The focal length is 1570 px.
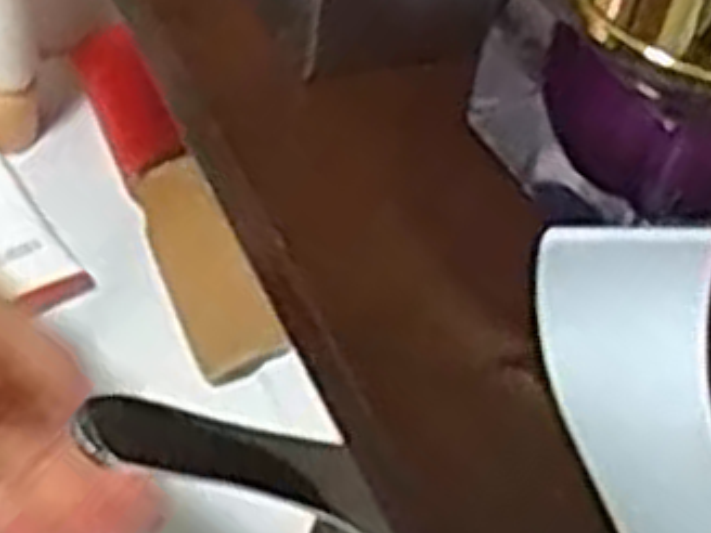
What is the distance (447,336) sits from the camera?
0.929 ft

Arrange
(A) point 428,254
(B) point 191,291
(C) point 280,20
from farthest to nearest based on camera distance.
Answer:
(B) point 191,291, (C) point 280,20, (A) point 428,254

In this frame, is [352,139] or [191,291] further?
[191,291]

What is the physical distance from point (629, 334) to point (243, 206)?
0.08 m

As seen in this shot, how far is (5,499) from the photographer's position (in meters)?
0.45

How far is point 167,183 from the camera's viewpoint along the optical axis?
2.247ft

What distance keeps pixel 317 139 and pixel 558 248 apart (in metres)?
0.06

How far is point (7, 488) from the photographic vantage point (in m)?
0.45

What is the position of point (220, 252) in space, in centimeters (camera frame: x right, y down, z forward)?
(-5.8, -0.6, 67.3)

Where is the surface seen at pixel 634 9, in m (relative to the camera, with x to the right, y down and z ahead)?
(0.049, -0.045, 0.281)

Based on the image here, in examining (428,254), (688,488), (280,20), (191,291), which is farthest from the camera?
(191,291)

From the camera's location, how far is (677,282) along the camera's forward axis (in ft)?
0.91

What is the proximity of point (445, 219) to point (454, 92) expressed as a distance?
0.03 m

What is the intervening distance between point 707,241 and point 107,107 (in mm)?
465

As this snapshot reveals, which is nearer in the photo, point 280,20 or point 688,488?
point 688,488

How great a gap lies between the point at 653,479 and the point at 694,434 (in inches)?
0.54

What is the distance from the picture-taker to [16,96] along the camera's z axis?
2.299ft

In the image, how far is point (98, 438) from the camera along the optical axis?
36.2 cm

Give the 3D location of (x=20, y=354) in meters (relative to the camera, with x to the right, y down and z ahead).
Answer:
(-0.089, 0.023, 0.412)

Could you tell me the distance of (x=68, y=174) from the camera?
0.79m

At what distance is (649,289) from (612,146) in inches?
1.11

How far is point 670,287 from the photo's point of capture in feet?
0.91
